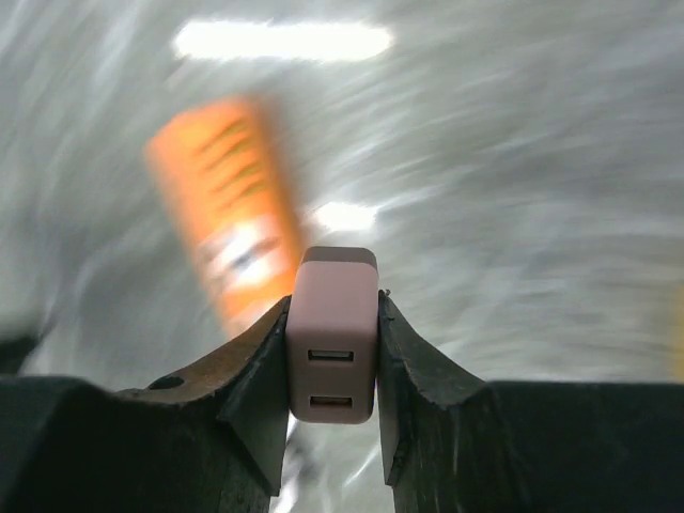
From the camera's viewpoint, is the pink plug located at <333, 331> closer in than the spot at pixel <338, 120>? (yes/no) -> yes
Give the depth of the spot at pixel <219, 401> relative to the camera. Measure in centimetres. Number only. -> 4.0
What's the depth to the spot at pixel <44, 344>? Measure in centimetres. Number only. -> 35.0
